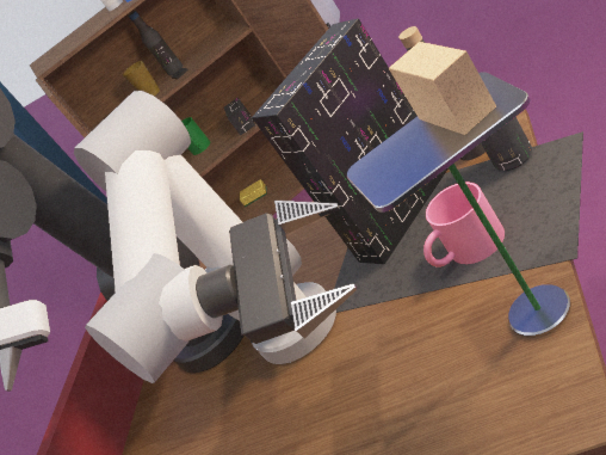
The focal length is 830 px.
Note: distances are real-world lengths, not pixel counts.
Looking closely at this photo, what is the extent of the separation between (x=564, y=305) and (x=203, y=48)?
2081 mm

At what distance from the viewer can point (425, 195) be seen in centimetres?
129.8

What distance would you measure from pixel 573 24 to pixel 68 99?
170.8cm

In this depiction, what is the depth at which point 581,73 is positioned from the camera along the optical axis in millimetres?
2505

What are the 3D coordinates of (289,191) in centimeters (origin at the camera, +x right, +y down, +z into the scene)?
(-4.8, -12.8, 298.2)

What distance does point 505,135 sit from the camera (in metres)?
1.194

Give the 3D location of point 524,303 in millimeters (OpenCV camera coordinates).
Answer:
(272, 94, 1009)

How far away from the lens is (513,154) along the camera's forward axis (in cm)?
121.2

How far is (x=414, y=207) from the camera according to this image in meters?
1.282

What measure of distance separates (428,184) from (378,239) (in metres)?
0.140

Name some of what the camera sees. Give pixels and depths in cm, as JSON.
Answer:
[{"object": "box", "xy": [443, 86], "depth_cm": 79.5}, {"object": "mug", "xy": [463, 232], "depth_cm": 109.7}]

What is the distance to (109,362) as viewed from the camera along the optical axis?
1331 mm

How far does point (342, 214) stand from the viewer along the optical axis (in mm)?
1199

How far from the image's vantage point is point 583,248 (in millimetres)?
1956

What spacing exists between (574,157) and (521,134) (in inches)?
3.34
